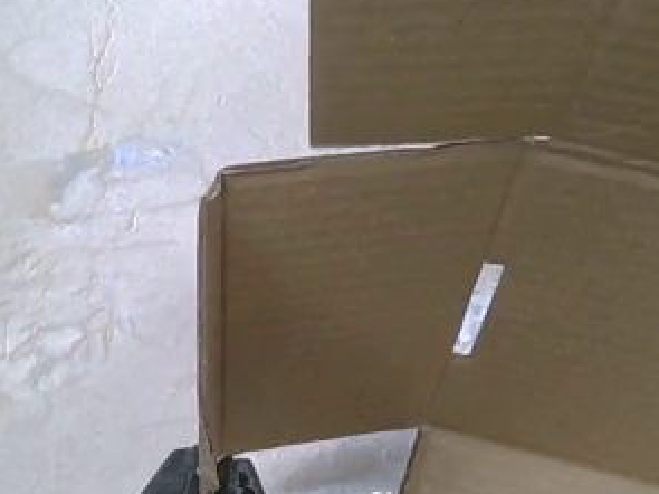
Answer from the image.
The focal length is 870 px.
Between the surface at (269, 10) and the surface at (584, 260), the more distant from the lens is the surface at (269, 10).
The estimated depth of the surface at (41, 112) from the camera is 29cm.
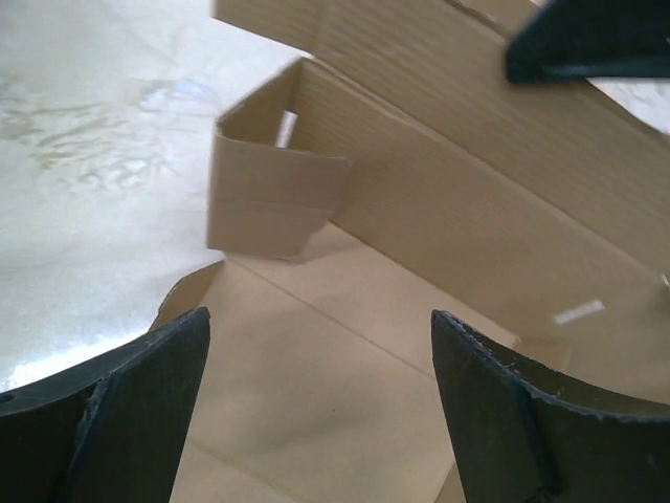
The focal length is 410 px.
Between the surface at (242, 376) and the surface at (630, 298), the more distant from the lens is the surface at (242, 376).
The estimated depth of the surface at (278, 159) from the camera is 15cm.
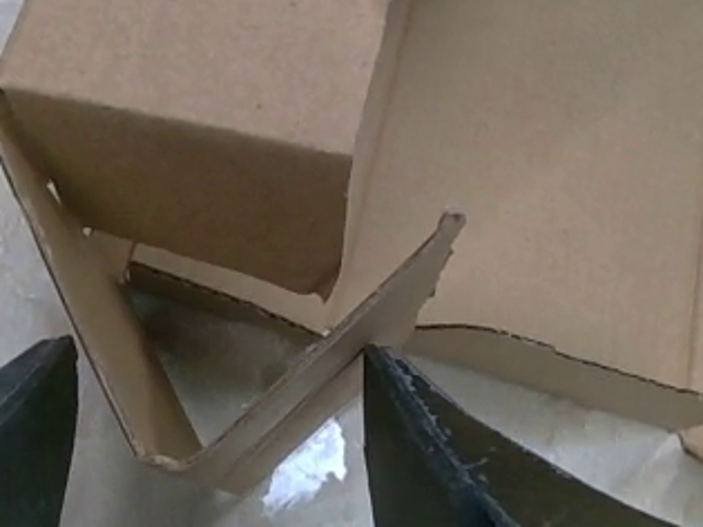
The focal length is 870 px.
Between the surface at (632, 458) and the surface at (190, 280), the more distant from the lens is the surface at (632, 458).
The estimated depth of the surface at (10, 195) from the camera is 19cm.
